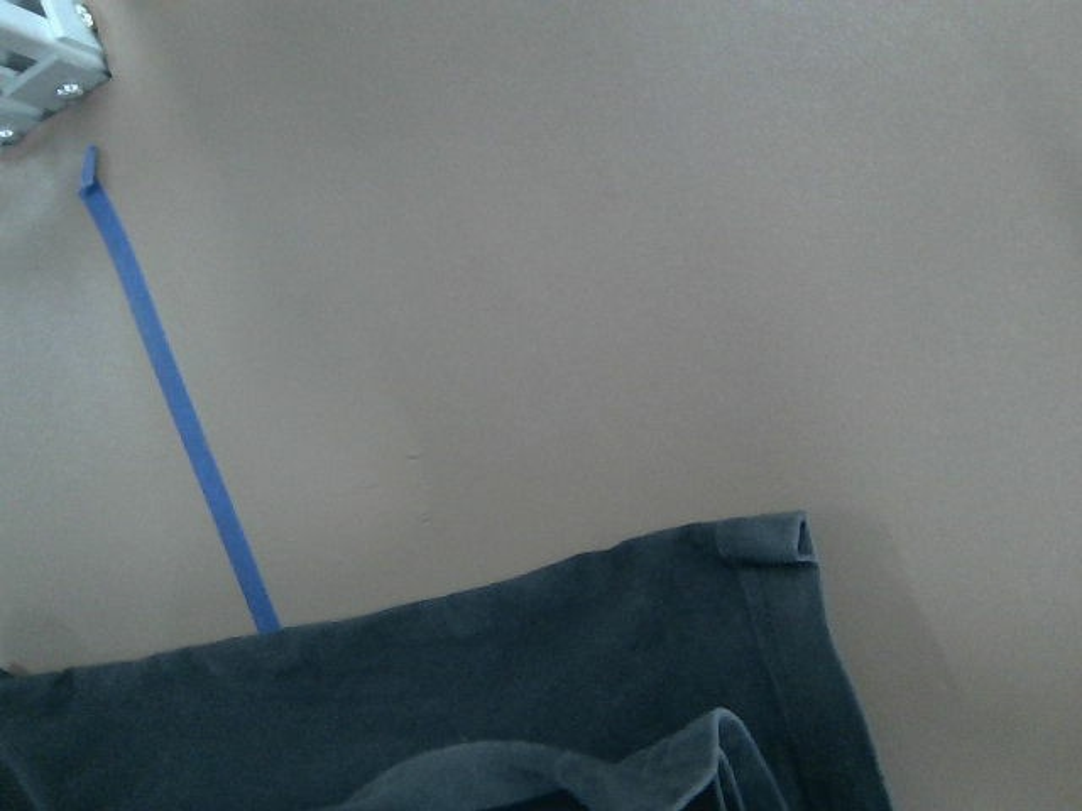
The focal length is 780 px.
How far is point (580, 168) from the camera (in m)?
0.234
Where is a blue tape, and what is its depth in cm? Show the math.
Pixel: (181, 409)
Edges: (84, 163), (265, 631)
Span in the image = √((265 - 84)² + (631 - 163)²) = 502 px
Physical span ≈ 17.8 cm
Depth = focal length × physical span / span in the image = 780 × 17.8 / 502 = 27.7 cm
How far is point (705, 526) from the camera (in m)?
0.231
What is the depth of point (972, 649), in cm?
21.5
